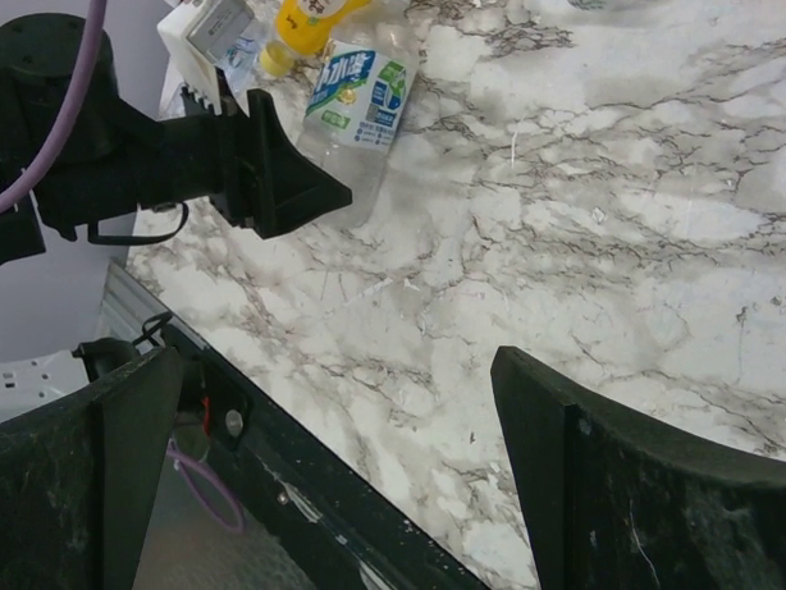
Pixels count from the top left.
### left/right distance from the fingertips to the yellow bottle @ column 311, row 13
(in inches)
I'd say 1.1 in left.

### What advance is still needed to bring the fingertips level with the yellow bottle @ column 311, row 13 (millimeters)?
399 mm more.

